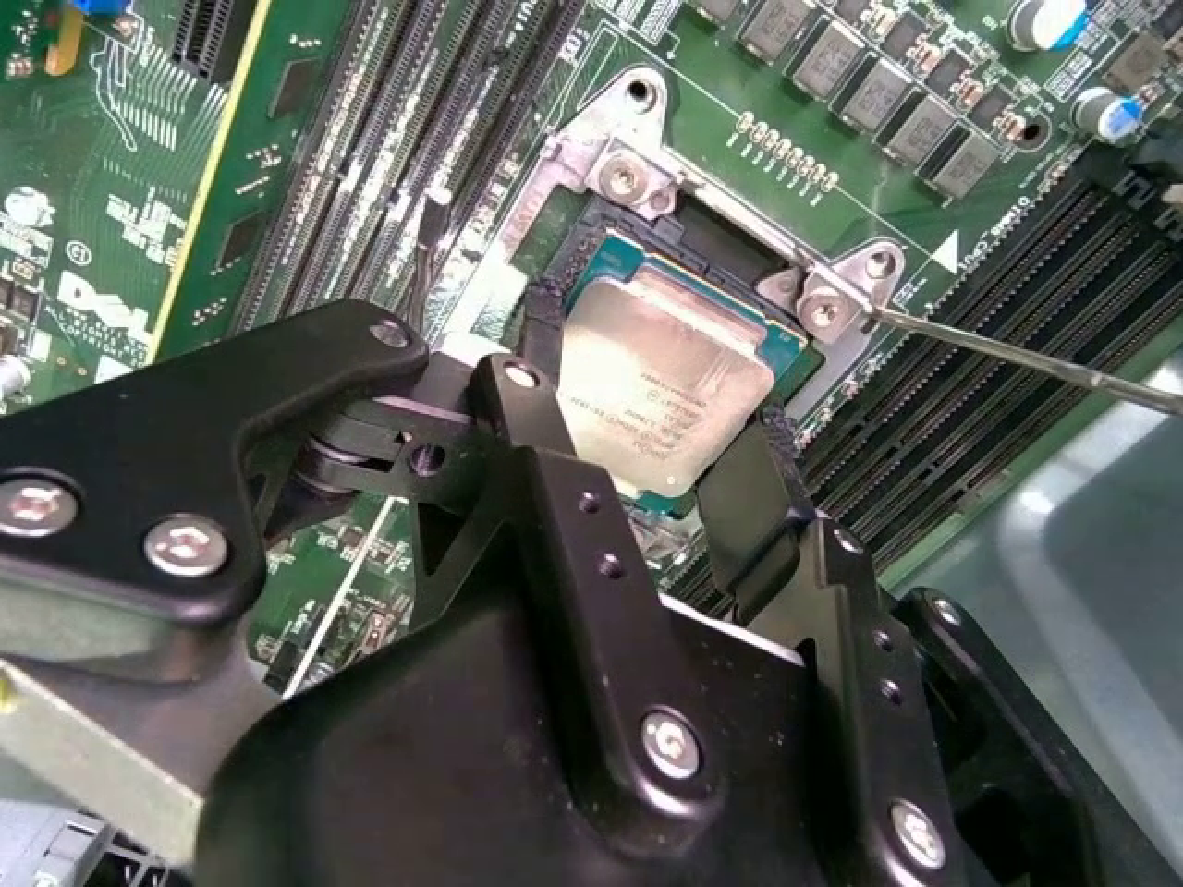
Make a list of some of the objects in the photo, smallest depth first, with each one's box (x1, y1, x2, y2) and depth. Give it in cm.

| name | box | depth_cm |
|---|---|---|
| black RAM slot | [172, 0, 257, 83] | 11.9 |
| blue and white capacitor | [1072, 87, 1144, 144] | 11.9 |
| metal CPU socket bracket | [473, 67, 906, 414] | 12.9 |
| thin metal rod | [405, 187, 453, 333] | 14.1 |
| green motherboard | [0, 0, 1183, 686] | 14.2 |

